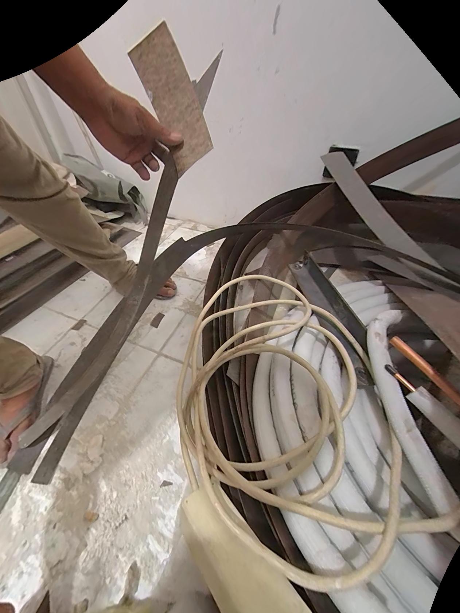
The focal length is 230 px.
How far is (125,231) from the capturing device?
3.584 ft

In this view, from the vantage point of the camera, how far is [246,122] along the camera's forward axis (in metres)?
0.77

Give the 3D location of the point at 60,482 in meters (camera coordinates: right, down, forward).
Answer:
(-0.340, 0.354, 0.452)

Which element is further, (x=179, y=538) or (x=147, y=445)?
(x=147, y=445)

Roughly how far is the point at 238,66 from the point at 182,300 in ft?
2.57

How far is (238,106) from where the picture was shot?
2.521 ft

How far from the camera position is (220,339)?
1.629 ft

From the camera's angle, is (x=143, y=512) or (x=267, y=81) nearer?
(x=143, y=512)

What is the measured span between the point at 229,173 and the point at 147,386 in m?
0.83

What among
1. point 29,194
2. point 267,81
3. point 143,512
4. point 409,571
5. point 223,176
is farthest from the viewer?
point 223,176

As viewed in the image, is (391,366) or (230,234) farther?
(230,234)

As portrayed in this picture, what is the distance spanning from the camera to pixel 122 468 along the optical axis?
18.16 inches

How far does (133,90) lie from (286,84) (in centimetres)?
50.5

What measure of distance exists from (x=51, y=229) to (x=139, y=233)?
572mm

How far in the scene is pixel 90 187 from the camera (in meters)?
0.92

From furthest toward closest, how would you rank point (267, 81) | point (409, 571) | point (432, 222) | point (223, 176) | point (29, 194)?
point (223, 176)
point (267, 81)
point (432, 222)
point (29, 194)
point (409, 571)

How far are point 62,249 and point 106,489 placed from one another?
1.944ft

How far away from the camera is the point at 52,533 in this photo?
1.331 ft

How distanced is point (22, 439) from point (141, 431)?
243 millimetres

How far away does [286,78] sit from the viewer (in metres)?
0.63

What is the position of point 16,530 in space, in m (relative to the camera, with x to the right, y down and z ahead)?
(-0.386, 0.405, 0.408)

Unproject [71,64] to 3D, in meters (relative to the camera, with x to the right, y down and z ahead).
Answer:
(-0.217, -0.331, 0.308)

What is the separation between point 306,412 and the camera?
0.37 meters
